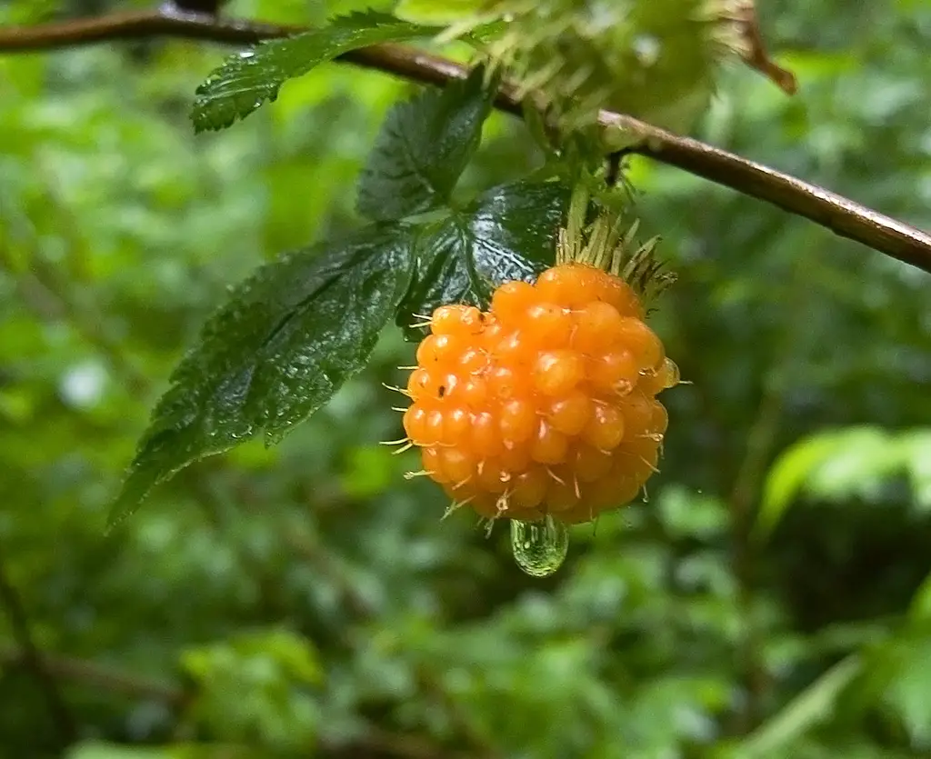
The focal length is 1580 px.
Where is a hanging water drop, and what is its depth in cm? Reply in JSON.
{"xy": [539, 545], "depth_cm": 12.2}
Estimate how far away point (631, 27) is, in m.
0.100
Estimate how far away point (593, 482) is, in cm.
11.2
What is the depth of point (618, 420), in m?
0.110
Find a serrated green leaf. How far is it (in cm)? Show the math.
Pixel: (275, 354)
Endpoints: (110, 519), (409, 234)
Span in the image = sqrt((409 - 110)^2 + (519 - 234)^2) = 413 px
Real span ≈ 3.3 cm
Distance = focal length * real span / span in the image = 1580 * 3.3 / 413 = 12.6 cm
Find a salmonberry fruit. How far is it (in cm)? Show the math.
Pixel: (542, 396)
Endpoints: (423, 464), (655, 335)
Span in the image = sqrt((655 - 423)^2 + (464 - 335)^2) = 265 px
Real span ≈ 1.9 cm
Distance = focal length * real span / span in the image = 1580 * 1.9 / 265 = 11.3 cm
